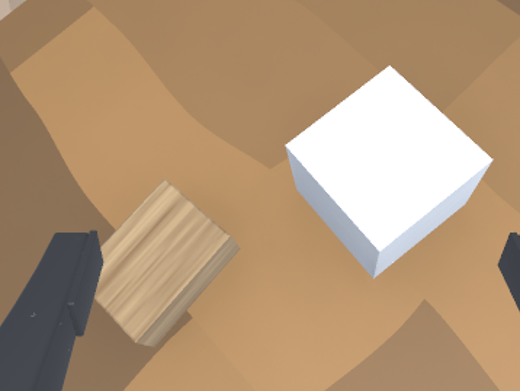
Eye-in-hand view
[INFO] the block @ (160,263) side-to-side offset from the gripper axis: Left 3.9 cm.
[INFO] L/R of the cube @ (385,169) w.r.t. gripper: Right.
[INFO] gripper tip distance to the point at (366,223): 5.8 cm.
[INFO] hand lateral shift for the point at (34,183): Left 9.8 cm.
